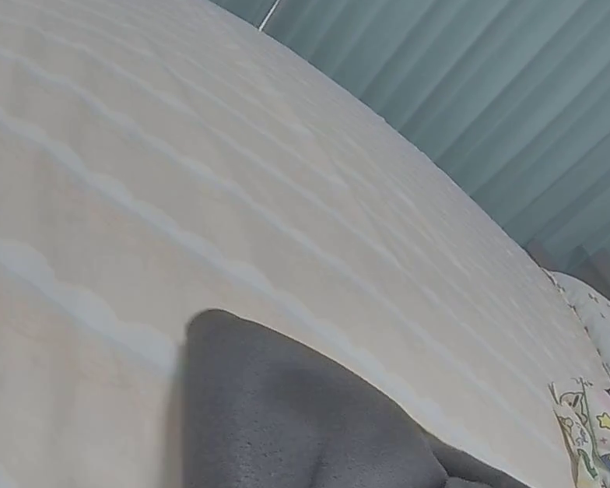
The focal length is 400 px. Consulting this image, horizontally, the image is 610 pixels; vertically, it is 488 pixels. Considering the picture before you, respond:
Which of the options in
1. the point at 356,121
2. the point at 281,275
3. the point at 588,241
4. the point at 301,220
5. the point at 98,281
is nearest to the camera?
the point at 98,281

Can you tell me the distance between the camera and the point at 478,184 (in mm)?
1636

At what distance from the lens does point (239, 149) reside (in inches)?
13.16

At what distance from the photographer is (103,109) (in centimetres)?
25.6

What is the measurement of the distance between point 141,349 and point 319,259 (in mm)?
162

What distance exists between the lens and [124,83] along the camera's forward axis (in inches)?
12.02

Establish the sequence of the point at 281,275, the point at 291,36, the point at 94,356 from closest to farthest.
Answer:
the point at 94,356
the point at 281,275
the point at 291,36

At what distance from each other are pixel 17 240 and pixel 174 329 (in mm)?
73

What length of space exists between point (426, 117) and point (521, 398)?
4.409 ft

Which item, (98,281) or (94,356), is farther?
(98,281)

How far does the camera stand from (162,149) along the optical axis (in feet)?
0.85

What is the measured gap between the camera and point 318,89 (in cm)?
85.6

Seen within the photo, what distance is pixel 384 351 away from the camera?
0.25m

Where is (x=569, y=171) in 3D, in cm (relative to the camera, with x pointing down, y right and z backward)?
(-34.4, 104.6, -155.6)

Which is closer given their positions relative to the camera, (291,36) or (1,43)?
(1,43)

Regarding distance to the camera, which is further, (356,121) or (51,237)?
(356,121)

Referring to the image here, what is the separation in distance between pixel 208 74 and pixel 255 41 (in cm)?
50.4

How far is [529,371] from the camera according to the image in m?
0.45

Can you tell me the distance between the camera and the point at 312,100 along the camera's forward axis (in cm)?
70.5

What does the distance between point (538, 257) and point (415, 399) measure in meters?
1.72

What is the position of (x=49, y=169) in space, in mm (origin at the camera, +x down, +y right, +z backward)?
(-44, -121, -179)

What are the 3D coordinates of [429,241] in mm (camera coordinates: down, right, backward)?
(-7, 155, -514)

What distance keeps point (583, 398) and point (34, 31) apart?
2.242 ft
